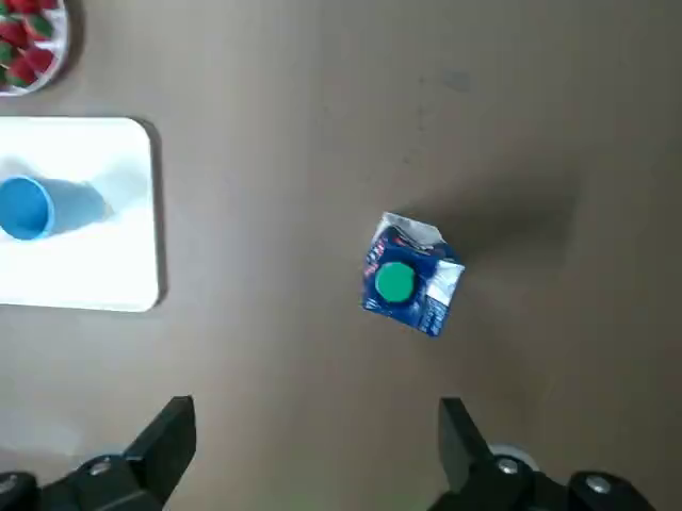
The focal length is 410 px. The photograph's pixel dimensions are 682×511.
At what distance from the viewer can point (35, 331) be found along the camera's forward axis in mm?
618

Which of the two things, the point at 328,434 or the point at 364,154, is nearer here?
the point at 364,154

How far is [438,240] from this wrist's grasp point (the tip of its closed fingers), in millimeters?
334

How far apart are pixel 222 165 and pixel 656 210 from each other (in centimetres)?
55.2

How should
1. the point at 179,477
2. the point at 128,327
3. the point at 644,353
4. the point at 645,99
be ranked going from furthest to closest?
the point at 128,327, the point at 644,353, the point at 645,99, the point at 179,477

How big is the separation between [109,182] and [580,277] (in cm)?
63.7

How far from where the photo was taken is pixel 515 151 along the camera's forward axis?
508 mm

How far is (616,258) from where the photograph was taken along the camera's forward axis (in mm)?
517

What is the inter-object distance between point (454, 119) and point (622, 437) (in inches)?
18.98

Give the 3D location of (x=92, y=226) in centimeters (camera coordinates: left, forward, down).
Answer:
(35.0, 57.4, -4.4)

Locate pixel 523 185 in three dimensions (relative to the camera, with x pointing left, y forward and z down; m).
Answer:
(-0.227, 0.514, -0.090)

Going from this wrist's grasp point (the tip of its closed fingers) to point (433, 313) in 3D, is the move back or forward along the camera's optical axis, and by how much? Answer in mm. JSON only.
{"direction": "forward", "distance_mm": 199}

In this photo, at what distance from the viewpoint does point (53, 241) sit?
0.58 m

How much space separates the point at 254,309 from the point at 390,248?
11.11 inches

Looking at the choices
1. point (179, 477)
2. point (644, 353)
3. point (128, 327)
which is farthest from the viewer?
point (128, 327)

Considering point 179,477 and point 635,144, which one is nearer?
point 179,477

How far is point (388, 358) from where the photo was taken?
0.57 metres

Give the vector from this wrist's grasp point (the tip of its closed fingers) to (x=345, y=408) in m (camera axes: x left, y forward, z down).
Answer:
(-0.013, 0.434, 0.162)

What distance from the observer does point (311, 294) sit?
56.5cm

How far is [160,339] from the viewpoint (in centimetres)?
59.9

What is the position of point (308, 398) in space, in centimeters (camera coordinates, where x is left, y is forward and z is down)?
(4.9, 59.3, 20.4)

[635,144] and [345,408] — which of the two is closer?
[635,144]

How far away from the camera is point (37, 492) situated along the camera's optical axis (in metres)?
0.10

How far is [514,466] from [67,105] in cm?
66.7

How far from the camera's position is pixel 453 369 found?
564 mm

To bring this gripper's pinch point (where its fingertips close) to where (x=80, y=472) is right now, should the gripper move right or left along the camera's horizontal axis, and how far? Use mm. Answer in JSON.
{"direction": "left", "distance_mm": 52}

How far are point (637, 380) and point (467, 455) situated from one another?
1.889 feet
